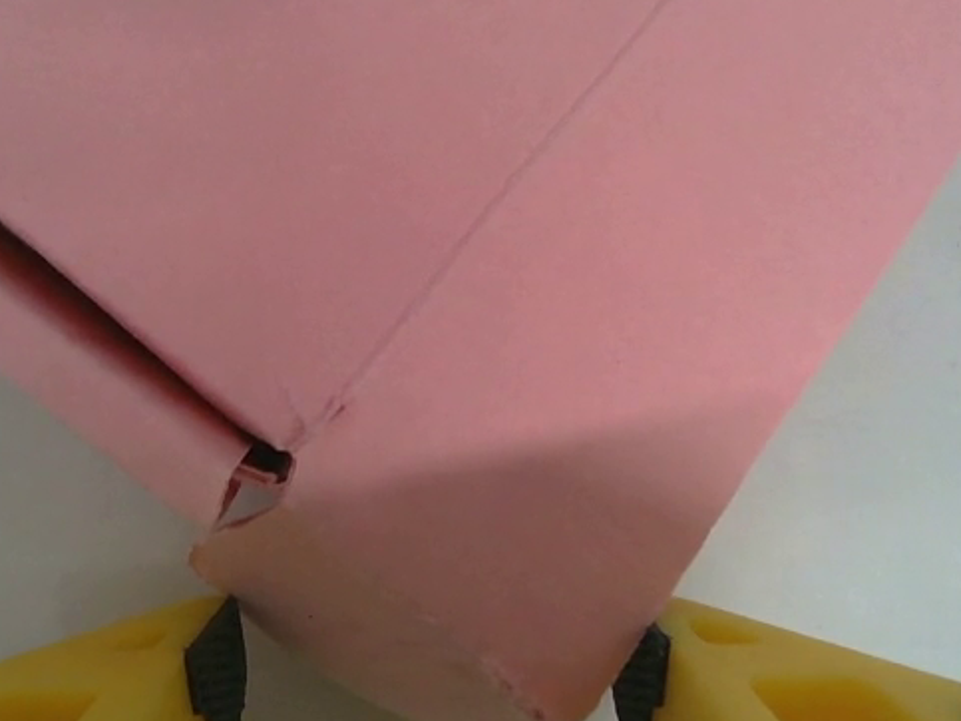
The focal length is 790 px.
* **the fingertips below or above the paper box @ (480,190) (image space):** Below.
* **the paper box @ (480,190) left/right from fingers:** 0.004 m right.
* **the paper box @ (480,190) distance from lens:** 0.072 m.
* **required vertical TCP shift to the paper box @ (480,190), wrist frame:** 0.053 m up.
